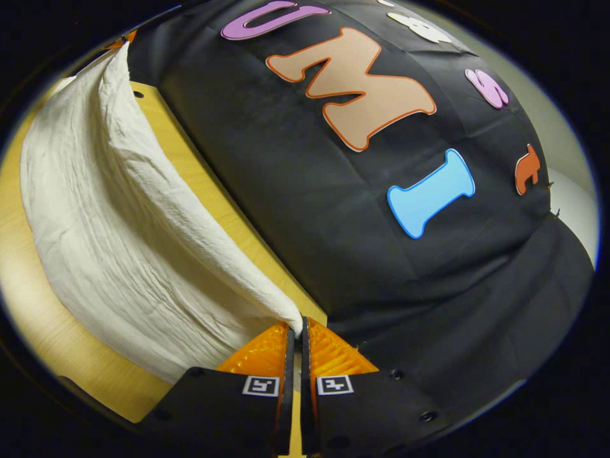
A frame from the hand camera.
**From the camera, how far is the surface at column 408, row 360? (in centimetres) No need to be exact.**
~53 centimeters

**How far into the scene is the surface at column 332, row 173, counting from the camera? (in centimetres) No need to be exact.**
~44 centimeters

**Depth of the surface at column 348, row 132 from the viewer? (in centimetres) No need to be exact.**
~39 centimeters

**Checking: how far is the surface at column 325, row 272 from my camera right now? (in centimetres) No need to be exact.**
~56 centimeters

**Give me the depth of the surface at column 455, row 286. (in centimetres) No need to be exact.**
~58 centimeters

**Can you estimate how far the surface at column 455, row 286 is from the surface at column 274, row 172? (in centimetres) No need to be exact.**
~76 centimeters

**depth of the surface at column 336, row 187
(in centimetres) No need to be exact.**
~45 centimeters

